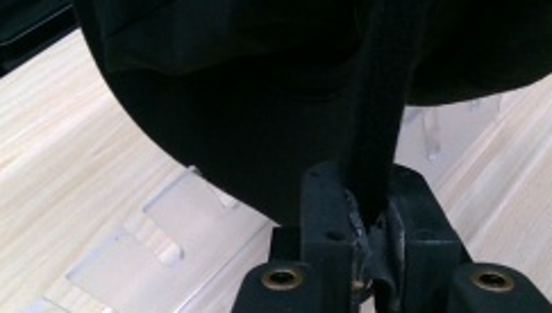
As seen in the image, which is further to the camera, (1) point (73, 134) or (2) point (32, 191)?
(1) point (73, 134)

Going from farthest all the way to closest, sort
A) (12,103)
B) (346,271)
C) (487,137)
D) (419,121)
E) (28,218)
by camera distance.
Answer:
(12,103)
(28,218)
(487,137)
(419,121)
(346,271)

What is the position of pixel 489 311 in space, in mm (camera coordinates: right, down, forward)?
(29, 21, 64)

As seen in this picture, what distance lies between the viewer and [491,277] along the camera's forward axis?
72 millimetres

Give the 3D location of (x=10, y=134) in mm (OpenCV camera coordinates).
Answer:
(-203, -16, 398)

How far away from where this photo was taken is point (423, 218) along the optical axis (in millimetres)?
85

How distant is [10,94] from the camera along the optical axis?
1.438 feet

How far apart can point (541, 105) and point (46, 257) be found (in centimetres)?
30.8

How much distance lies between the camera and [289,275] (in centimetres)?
7.4

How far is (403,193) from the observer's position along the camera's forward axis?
3.68 inches

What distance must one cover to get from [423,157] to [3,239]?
26.3cm

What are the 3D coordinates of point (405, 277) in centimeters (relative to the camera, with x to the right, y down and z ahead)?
(2.1, 2.0, 7.9)

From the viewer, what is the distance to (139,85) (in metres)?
0.200

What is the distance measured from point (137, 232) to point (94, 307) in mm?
40

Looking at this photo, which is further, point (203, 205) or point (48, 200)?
point (48, 200)

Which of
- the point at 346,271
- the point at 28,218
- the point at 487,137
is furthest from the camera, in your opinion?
the point at 28,218

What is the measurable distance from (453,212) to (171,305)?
151 mm

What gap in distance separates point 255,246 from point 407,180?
17.2 cm

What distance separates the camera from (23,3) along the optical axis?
114.7cm

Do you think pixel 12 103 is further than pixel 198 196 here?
Yes

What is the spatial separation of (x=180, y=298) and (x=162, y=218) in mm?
54

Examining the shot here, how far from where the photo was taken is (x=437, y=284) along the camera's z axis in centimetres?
7.8

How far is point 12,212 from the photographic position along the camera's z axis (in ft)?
1.108
